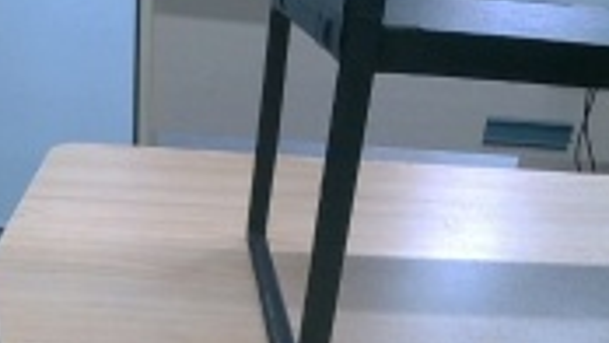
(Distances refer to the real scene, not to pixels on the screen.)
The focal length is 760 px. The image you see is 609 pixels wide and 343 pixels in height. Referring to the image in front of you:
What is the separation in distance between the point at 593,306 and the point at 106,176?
379 millimetres

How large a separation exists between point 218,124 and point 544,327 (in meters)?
1.396

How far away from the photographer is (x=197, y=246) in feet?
1.640

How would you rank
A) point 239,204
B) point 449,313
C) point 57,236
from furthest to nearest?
1. point 239,204
2. point 57,236
3. point 449,313

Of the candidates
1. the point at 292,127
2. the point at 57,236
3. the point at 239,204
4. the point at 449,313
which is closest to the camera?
the point at 449,313

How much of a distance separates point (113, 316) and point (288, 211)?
0.710 ft

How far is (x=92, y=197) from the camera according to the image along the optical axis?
1.857 feet

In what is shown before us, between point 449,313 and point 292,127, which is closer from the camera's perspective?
point 449,313

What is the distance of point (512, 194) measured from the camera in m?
0.687

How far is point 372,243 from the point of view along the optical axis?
53.9 centimetres

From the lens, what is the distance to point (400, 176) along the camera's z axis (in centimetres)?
70.7

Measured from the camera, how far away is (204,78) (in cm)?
174.3

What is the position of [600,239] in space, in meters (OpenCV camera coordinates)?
(0.227, 0.054, 0.596)

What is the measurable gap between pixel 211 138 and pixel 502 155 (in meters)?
0.700

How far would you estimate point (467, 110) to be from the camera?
71.92 inches

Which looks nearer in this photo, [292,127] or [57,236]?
[57,236]

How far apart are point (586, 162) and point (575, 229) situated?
1373mm

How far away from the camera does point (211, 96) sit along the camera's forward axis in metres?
1.758

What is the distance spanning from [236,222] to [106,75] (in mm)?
1205

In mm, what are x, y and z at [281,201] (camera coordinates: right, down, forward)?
(-19, 25, 608)

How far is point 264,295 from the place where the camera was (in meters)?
0.426

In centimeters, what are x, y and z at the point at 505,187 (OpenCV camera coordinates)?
(18.3, 1.6, 70.9)
